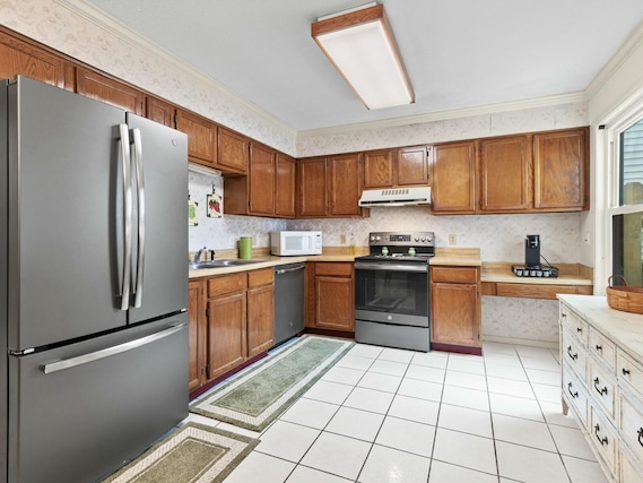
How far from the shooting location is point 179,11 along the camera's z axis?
82.9 inches

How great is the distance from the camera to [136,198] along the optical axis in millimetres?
1757

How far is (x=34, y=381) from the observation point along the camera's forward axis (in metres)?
1.38

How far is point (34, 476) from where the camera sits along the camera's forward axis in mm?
1367

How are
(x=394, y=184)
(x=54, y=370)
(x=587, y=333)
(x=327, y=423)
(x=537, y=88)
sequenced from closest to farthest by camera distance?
(x=54, y=370) < (x=587, y=333) < (x=327, y=423) < (x=537, y=88) < (x=394, y=184)

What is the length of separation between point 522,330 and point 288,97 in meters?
3.55

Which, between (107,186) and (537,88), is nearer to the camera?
(107,186)

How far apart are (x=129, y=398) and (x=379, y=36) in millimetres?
2570

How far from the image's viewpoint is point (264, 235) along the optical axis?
4283 millimetres

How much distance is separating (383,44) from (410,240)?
234cm

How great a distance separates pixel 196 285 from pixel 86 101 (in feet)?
4.22

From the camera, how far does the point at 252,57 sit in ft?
8.62

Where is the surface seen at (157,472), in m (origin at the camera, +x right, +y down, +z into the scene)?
(-0.82, 1.16, 1.70)

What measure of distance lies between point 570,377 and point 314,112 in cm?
331

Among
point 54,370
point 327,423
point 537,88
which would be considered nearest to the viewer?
point 54,370

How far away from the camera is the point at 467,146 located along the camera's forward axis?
3652mm

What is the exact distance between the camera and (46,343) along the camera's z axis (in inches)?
56.1

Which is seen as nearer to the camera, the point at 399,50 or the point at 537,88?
the point at 399,50

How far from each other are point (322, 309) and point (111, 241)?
2.63 m

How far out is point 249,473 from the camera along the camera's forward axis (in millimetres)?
1696

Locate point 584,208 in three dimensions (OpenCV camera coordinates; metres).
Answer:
(2.58, -0.32, 3.24)

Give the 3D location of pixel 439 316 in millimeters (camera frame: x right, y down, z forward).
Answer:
(1200, 761, 3397)

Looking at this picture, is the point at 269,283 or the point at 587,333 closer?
the point at 587,333
